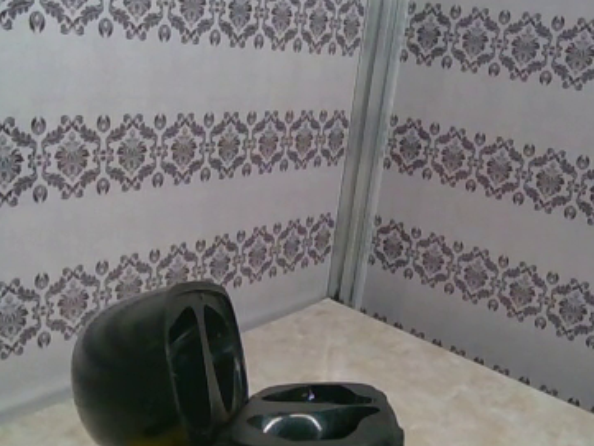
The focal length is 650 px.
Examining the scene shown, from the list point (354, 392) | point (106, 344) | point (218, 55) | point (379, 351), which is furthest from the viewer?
point (379, 351)

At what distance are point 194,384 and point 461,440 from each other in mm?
544

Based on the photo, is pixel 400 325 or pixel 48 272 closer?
pixel 48 272

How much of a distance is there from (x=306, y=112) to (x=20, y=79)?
0.34 meters

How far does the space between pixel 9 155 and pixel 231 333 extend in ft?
1.55

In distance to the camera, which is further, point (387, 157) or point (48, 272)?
point (387, 157)

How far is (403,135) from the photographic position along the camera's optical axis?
81.4 centimetres

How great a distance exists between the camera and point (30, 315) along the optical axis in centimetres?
55.6

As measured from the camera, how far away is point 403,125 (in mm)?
812

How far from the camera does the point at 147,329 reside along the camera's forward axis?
0.219 ft

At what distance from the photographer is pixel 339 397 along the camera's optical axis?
0.297 ft

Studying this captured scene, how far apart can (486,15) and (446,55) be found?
61mm

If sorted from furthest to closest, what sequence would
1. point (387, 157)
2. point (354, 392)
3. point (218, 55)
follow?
point (387, 157) > point (218, 55) > point (354, 392)

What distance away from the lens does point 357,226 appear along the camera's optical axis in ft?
2.82

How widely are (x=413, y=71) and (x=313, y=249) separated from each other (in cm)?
25.4

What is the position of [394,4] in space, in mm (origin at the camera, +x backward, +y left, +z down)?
(-778, -116, -258)

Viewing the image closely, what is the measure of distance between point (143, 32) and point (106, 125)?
8.7 cm

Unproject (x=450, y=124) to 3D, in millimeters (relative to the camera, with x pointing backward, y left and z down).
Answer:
(-770, -182, -116)

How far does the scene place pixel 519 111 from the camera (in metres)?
0.71

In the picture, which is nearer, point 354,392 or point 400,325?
point 354,392

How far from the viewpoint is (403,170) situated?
32.34 inches

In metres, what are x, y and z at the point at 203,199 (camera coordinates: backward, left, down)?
(-0.675, 0.096, -0.023)

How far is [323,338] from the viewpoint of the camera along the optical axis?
0.73 metres
